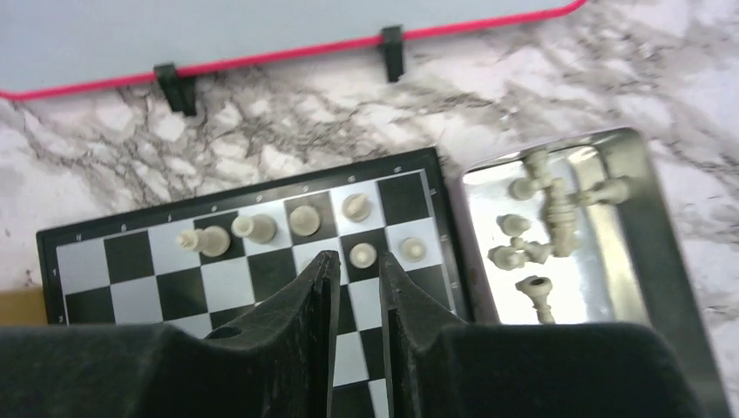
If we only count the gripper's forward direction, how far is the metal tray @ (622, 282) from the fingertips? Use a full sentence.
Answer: Along the gripper's pointing direction, the metal tray @ (622, 282) lies ahead of the fingertips by 48 mm.
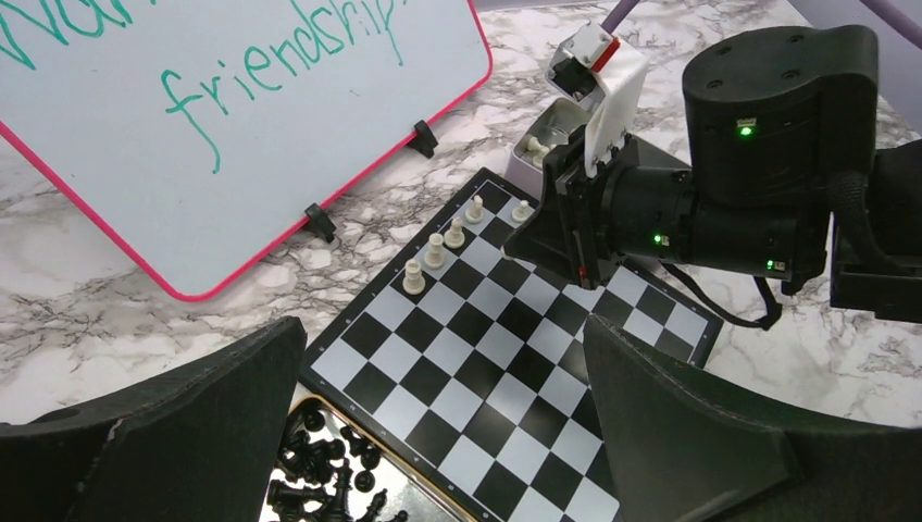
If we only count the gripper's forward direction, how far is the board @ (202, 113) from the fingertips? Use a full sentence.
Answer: Along the gripper's pointing direction, the board @ (202, 113) lies ahead of the fingertips by 248 mm.
